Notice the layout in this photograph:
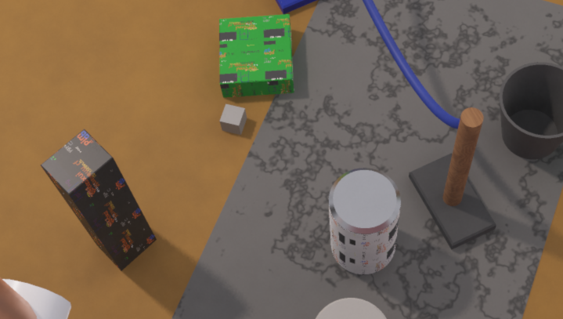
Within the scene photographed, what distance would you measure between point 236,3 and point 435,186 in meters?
0.331

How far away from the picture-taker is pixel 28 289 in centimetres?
74.9

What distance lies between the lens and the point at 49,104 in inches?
41.52

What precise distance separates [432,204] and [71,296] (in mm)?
384

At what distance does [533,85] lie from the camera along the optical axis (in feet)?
3.189

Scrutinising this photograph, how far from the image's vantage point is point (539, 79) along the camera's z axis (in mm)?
965

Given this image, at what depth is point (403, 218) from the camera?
96.4 cm

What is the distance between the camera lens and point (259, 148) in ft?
3.317

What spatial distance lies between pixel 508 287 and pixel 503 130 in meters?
0.164

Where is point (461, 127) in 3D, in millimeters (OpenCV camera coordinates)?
(157, -28, 805)

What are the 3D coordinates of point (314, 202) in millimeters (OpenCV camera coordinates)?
(35, 46, 979)

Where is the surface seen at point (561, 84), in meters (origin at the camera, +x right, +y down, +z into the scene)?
(0.289, -0.078, 0.956)

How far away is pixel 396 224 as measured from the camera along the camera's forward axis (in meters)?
0.862

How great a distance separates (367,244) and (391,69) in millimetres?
262

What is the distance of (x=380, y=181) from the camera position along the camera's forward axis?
85.1 centimetres

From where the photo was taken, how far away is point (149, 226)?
0.937 metres
